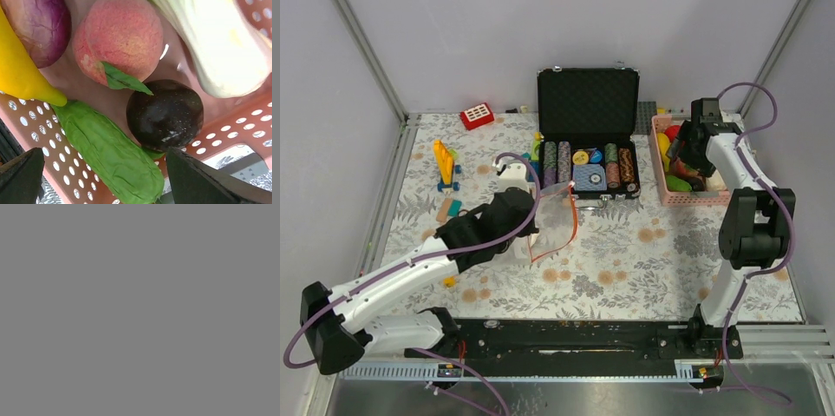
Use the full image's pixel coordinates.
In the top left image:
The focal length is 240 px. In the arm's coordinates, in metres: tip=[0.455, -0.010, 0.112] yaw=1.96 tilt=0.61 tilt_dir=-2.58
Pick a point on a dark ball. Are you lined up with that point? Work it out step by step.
Dark ball: pixel (165, 114)
Where the gripper would land if lowered straight down: (113, 124)
Error right in the picture ≈ 0.041 m
Error up in the picture ≈ 0.012 m
Picture right, in the arm's axes = (cos(yaw), sin(yaw)) = (cos(1.96), sin(1.96)) = (-0.379, 0.925)
Picture up, in the arm's axes = (-sin(yaw), cos(yaw)) = (-0.925, -0.379)
Move = error right × picture right + error up × picture up = 0.041 × (-0.379, 0.925) + 0.012 × (-0.925, -0.379) = (-0.027, 0.033) m
New position = tip + move = (0.455, -0.010) + (-0.027, 0.033) = (0.428, 0.023) m
Length of the move = √((-0.027)² + 0.033²) = 0.043 m
Lined up (within 0.02 m)? 0.043 ≥ 0.02, so no
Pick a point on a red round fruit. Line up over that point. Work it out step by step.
Red round fruit: pixel (120, 35)
Where the gripper would land if lowered straight down: (113, 124)
Error right in the picture ≈ 0.007 m
Error up in the picture ≈ 0.070 m
Picture right, in the arm's axes = (cos(yaw), sin(yaw)) = (cos(1.96), sin(1.96)) = (-0.379, 0.925)
Picture up, in the arm's axes = (-sin(yaw), cos(yaw)) = (-0.925, -0.379)
Move = error right × picture right + error up × picture up = 0.007 × (-0.379, 0.925) + 0.070 × (-0.925, -0.379) = (-0.067, -0.020) m
New position = tip + move = (0.455, -0.010) + (-0.067, -0.020) = (0.388, -0.030) m
Length of the move = √((-0.067)² + (-0.020)²) = 0.070 m
Already lined up (within 0.02 m)? 0.070 ≥ 0.02, so no
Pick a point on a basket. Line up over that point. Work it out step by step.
Basket: pixel (258, 131)
Where the gripper would land if lowered straight down: (113, 124)
Error right in the picture ≈ 0.116 m
Error up in the picture ≈ -0.002 m
Picture right, in the arm's axes = (cos(yaw), sin(yaw)) = (cos(1.96), sin(1.96)) = (-0.379, 0.925)
Picture up, in the arm's axes = (-sin(yaw), cos(yaw)) = (-0.925, -0.379)
Move = error right × picture right + error up × picture up = 0.116 × (-0.379, 0.925) + (-0.002) × (-0.925, -0.379) = (-0.042, 0.108) m
New position = tip + move = (0.455, -0.010) + (-0.042, 0.108) = (0.413, 0.098) m
Length of the move = √((-0.042)² + 0.108²) = 0.116 m
Already lined up (within 0.02 m)? 0.116 ≥ 0.02, so no
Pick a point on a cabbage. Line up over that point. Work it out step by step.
Cabbage: pixel (213, 41)
Where the gripper would land if lowered straight down: (113, 124)
Error right in the picture ≈ 0.071 m
Error up in the picture ≈ 0.066 m
Picture right, in the arm's axes = (cos(yaw), sin(yaw)) = (cos(1.96), sin(1.96)) = (-0.379, 0.925)
Picture up, in the arm's axes = (-sin(yaw), cos(yaw)) = (-0.925, -0.379)
Move = error right × picture right + error up × picture up = 0.071 × (-0.379, 0.925) + 0.066 × (-0.925, -0.379) = (-0.088, 0.041) m
New position = tip + move = (0.455, -0.010) + (-0.088, 0.041) = (0.367, 0.031) m
Length of the move = √((-0.088)² + 0.041²) = 0.097 m
Already lined up (within 0.02 m)? 0.097 ≥ 0.02, so no
